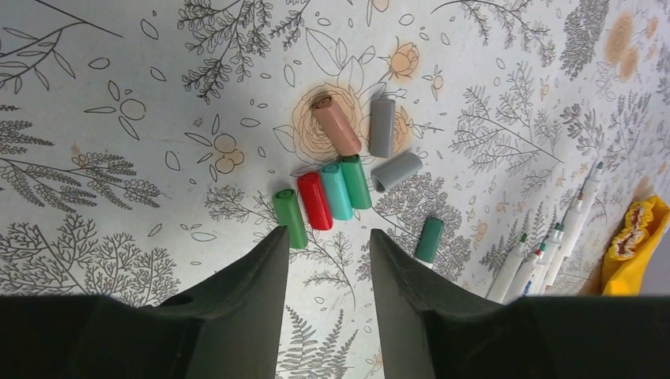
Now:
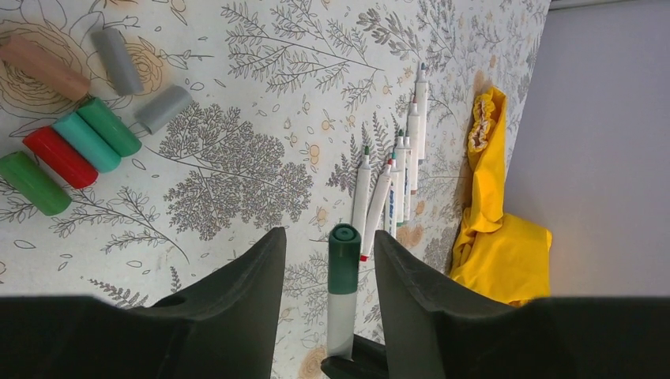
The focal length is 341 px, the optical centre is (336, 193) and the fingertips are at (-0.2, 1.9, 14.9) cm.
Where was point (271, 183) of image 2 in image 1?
[439, 252]
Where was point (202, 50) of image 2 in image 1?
[438, 124]
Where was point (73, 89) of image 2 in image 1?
[351, 147]
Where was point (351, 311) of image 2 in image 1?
out of view
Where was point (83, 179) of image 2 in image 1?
[326, 224]
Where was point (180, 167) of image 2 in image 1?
[383, 223]
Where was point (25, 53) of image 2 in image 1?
[334, 113]
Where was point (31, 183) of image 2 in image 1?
[293, 219]
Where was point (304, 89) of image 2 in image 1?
[497, 170]
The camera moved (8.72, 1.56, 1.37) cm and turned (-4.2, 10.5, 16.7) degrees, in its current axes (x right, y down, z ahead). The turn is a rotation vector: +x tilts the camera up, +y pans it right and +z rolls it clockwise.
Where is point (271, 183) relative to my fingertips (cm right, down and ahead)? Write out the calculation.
In image 1: (439, 252)
Lens distortion: small
Corrected for the turn = (439, 252) rotated by (4.2, -10.5, -16.7) degrees = (382, 203)
Parallax in x = 382 - 271 = 111 px
Pixels from centre = 382 - 336 = 46 px
Depth = (focal length * move right - pixels from centre * move ahead) / parallax = (341 * 8.72 - 46 * 1.37) / 111 = (2973.52 - 63.02) / 111 = 2910.5 / 111 = 26.2 cm
Right of the camera = (x - centre x) * depth / focal length = (271 - 336) * 26.2 / 341 = -5.0 cm
Down from the camera = (y - centre y) * depth / focal length = (183 - 193) * 26.2 / 341 = -0.8 cm
From the fingertips = (right, down, depth) - fingertips = (-5.0, -0.8, 26.2) - (-0.2, 1.9, 14.9) = (-4.8, -2.7, 11.3) cm
Between the fingers? no
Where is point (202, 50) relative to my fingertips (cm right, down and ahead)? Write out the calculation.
In image 1: (438, 124)
Lens distortion: small
Corrected for the turn = (438, 124) rotated by (4.2, -10.5, -16.7) degrees = (348, 83)
Parallax in x = 348 - 202 = 146 px
Pixels from centre = 348 - 336 = 12 px
Depth = (focal length * move right - pixels from centre * move ahead) / parallax = (341 * 8.72 - 12 * 1.37) / 146 = (2973.52 - 16.44) / 146 = 2957.08 / 146 = 20.3 cm
Right of the camera = (x - centre x) * depth / focal length = (202 - 336) * 20.3 / 341 = -8.0 cm
Down from the camera = (y - centre y) * depth / focal length = (50 - 193) * 20.3 / 341 = -8.5 cm
From the fingertips = (right, down, depth) - fingertips = (-8.0, -8.5, 20.3) - (-0.2, 1.9, 14.9) = (-7.8, -10.4, 5.4) cm
Between the fingers? no
